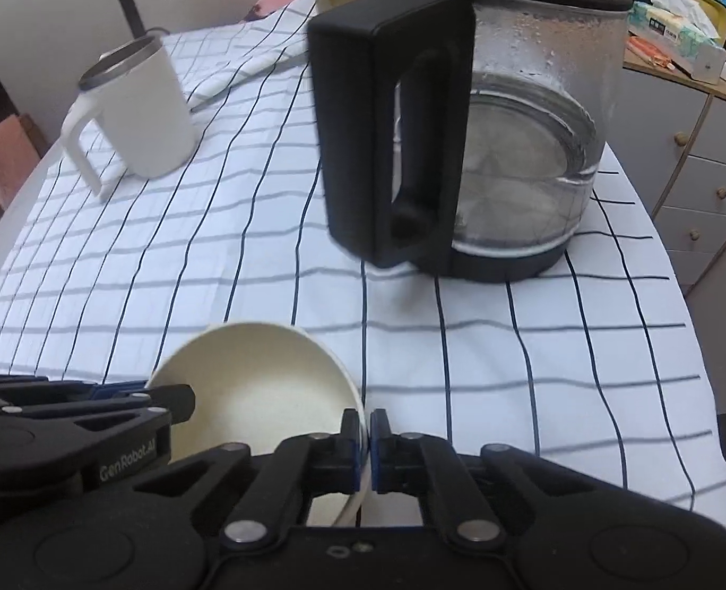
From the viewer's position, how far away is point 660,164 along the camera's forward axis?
1.701 ft

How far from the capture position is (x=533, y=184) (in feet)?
0.61

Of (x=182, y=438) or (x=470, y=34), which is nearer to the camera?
(x=470, y=34)

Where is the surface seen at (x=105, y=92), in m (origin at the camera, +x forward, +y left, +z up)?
(0.254, 0.220, 0.180)

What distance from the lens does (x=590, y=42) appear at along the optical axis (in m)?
0.12

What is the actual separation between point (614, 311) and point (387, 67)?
20.8 cm

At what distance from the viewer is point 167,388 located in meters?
0.16

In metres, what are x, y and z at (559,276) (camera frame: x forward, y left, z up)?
(0.236, -0.129, 0.014)

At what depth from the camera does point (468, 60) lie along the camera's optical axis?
0.415 feet

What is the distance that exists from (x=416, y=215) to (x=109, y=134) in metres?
0.31

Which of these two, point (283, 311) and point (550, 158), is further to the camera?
point (283, 311)

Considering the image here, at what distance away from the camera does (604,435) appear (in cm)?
17.6

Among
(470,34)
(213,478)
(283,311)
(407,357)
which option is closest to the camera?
(213,478)

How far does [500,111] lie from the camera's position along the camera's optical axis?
0.15 m

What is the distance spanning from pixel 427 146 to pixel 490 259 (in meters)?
0.09

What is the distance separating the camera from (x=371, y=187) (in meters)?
0.14

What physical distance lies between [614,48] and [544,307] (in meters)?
0.16
